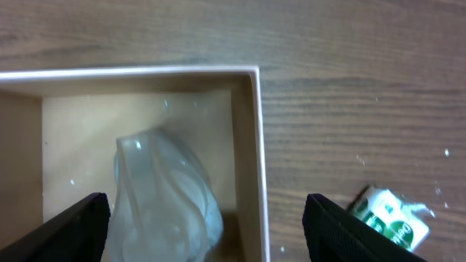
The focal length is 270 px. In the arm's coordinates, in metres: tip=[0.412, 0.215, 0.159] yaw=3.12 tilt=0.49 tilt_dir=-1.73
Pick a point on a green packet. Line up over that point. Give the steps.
Green packet: at (381, 211)
Spot straight below the gripper: (190, 157)
Offset right in the image ≈ 0.169 m
Offset up in the image ≈ -0.045 m
Image right, in the arm's axes = (cos(yaw), sin(yaw)) = (cos(3.12), sin(3.12)) = (-1.000, 0.022)
Image up, in the arm's axes = (-sin(yaw), cos(yaw)) = (-0.022, -1.000)
Move = offset right × image right + offset up × image up = 0.169 × (-1.000, 0.022) + (-0.045) × (-0.022, -1.000) = (-0.168, 0.049) m
New position = tip + move = (0.412, 0.215) + (-0.168, 0.049) = (0.244, 0.264) m
Distance to move = √((-0.168)² + 0.049²) = 0.175 m
Lined up before the move (within 0.02 m)? 0.175 ≥ 0.02, so no
